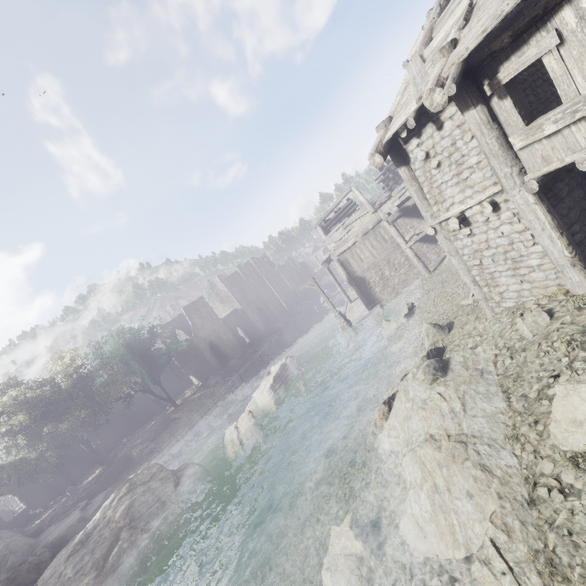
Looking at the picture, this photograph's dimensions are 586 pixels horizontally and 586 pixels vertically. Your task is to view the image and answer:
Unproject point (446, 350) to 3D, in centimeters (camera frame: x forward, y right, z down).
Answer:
(1060, 555, 207)

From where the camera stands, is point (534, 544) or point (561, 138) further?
point (561, 138)

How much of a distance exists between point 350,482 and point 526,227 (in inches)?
344

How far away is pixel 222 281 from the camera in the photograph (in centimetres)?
4725

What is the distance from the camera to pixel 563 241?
662 cm

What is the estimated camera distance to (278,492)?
12031 millimetres

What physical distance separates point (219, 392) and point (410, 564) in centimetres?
3057

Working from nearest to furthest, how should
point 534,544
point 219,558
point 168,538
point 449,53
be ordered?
point 534,544 → point 449,53 → point 219,558 → point 168,538

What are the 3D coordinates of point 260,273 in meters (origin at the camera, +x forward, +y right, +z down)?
(54.66, -6.06, -3.67)

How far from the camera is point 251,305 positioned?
49656 millimetres

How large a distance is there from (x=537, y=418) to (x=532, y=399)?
0.47 meters

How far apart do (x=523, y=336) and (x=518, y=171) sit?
12.9 feet

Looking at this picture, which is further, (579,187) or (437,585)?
(579,187)

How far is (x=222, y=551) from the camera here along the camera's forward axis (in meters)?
11.2

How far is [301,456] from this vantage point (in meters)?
13.0

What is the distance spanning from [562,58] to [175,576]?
19.5 m

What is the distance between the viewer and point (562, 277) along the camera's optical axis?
7004 millimetres

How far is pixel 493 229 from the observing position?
309 inches

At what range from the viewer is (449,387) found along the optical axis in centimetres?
782

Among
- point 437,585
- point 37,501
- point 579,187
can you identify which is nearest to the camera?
point 437,585

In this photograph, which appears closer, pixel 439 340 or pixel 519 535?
pixel 519 535

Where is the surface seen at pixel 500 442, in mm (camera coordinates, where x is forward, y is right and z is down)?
(5770, 4084, 2948)

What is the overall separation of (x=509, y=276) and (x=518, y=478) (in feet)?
17.5
